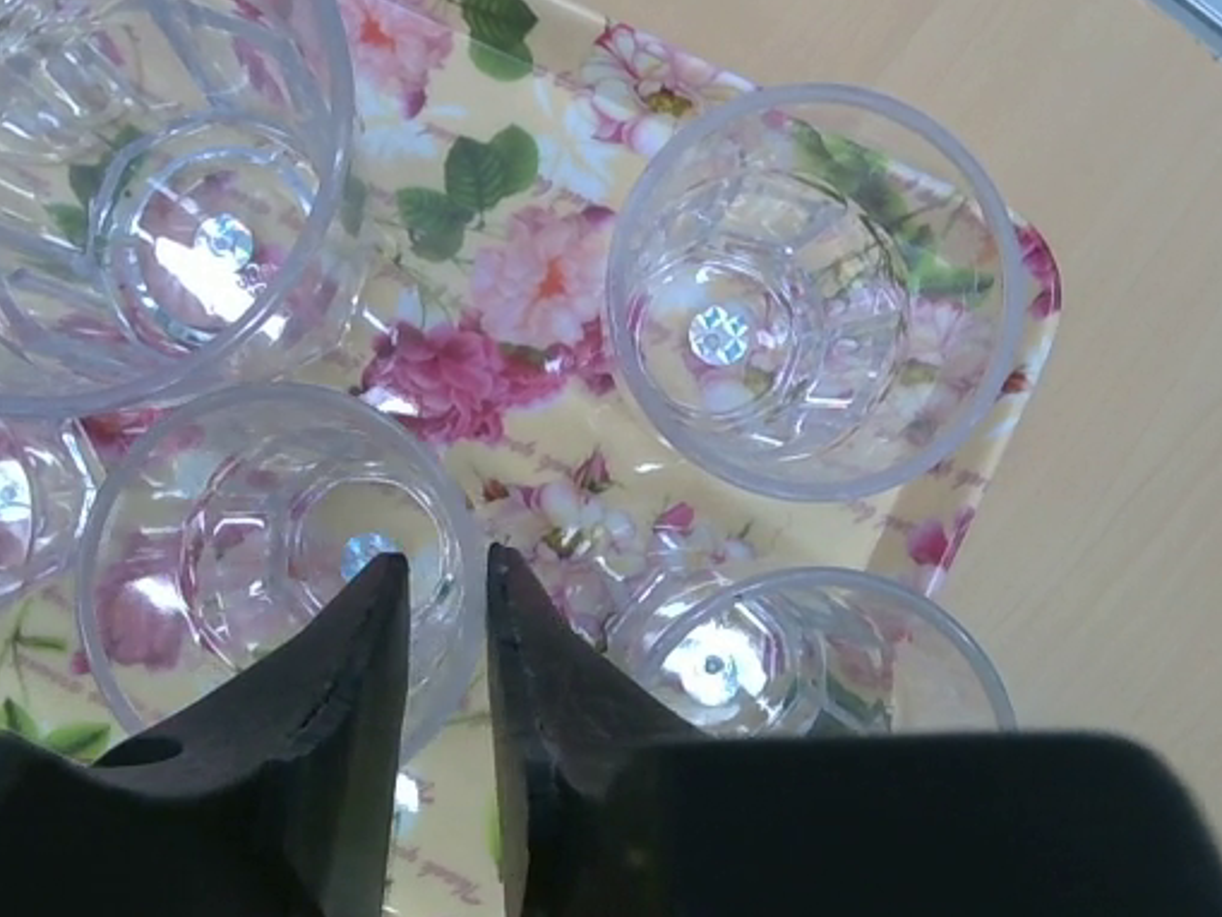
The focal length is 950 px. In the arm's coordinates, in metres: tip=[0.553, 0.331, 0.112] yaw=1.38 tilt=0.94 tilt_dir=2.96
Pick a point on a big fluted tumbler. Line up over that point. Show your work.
Big fluted tumbler: at (66, 130)
Where the gripper would land: (463, 553)
Error right in the picture ≈ -0.090 m
Error up in the picture ≈ 0.099 m
Picture right, in the arm's axes = (cos(yaw), sin(yaw)) = (cos(1.38), sin(1.38)) = (0.190, 0.982)
Picture up, in the arm's axes = (-sin(yaw), cos(yaw)) = (-0.982, 0.190)
Move = error right × picture right + error up × picture up = -0.090 × (0.190, 0.982) + 0.099 × (-0.982, 0.190) = (-0.114, -0.070) m
New position = tip + move = (0.553, 0.331) + (-0.114, -0.070) = (0.439, 0.261) m
Length of the move = √((-0.114)² + (-0.070)²) = 0.134 m
Lined up already (within 0.02 m)? 0.134 ≥ 0.02, so no
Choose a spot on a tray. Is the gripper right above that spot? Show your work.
Tray: at (522, 289)
Where the gripper would land: (463, 553)
Error right in the picture ≈ 0.014 m
Error up in the picture ≈ 0.060 m
Picture right, in the arm's axes = (cos(yaw), sin(yaw)) = (cos(1.38), sin(1.38)) = (0.190, 0.982)
Picture up, in the arm's axes = (-sin(yaw), cos(yaw)) = (-0.982, 0.190)
Move = error right × picture right + error up × picture up = 0.014 × (0.190, 0.982) + 0.060 × (-0.982, 0.190) = (-0.056, 0.025) m
New position = tip + move = (0.553, 0.331) + (-0.056, 0.025) = (0.497, 0.356) m
Length of the move = √((-0.056)² + 0.025²) = 0.061 m
Lined up (within 0.02 m)? 0.061 ≥ 0.02, so no
